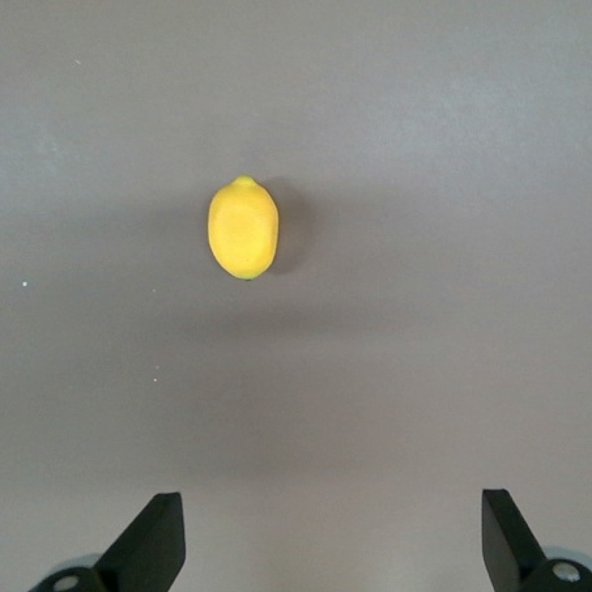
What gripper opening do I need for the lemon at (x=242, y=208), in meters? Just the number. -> 0.059
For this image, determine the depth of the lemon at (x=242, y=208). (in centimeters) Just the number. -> 42.5
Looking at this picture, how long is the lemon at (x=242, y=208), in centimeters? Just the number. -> 8.9
